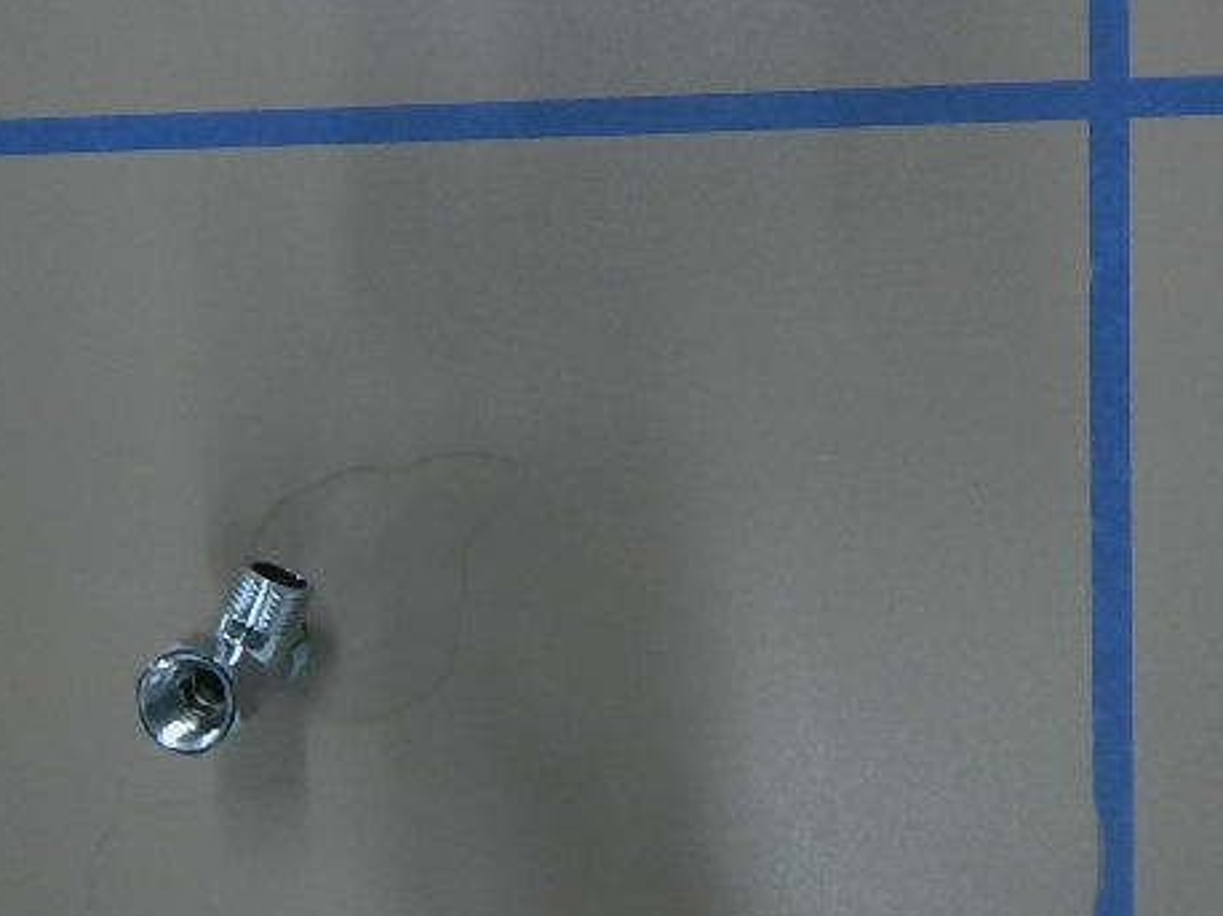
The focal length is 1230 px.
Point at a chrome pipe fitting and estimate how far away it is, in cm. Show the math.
Location: (198, 690)
Edge pixels: (155, 740), (308, 583)
Span in the image = √((308 − 155)² + (740 − 583)²) = 219 px
Physical span ≈ 5.0 cm
Depth = focal length × physical span / span in the image = 1230 × 5.0 / 219 = 28.1 cm
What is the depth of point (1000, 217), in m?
0.321
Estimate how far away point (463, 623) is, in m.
0.338
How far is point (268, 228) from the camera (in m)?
0.341
